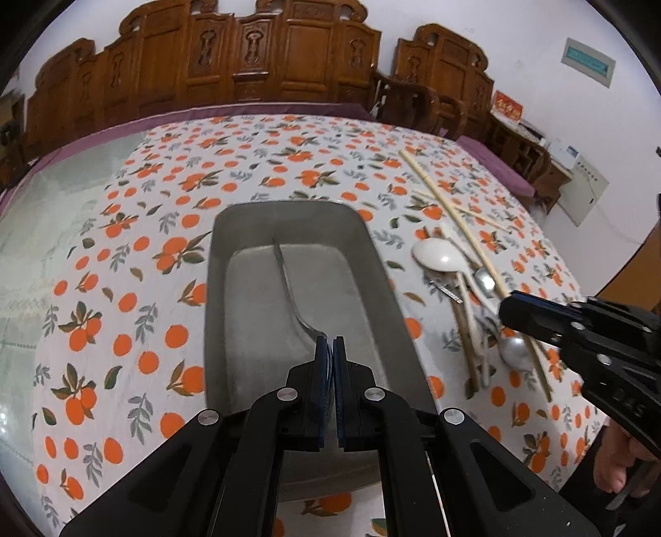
Please compare point (375, 288) and point (479, 99) and say which is nearer to the camera.
Point (375, 288).
Is point (331, 166) set back farther from the camera than the grey metal tray at pixel (289, 215)?
Yes.
So how far away from us is the metal fork at pixel (289, 289) in this picture?
Approx. 21.3 centimeters.
Of the two, point (343, 167) and point (432, 308), which one is farther back?
Point (343, 167).
Camera-to-point (171, 353) range?
Approx. 16.2 centimeters.
How far from the camera would you say point (354, 294) is?
Approx. 22.5 centimeters.
How far is the metal fork at pixel (289, 289) to the grey metal tray at pixel (289, 215)?
Approx. 6.5 centimeters.
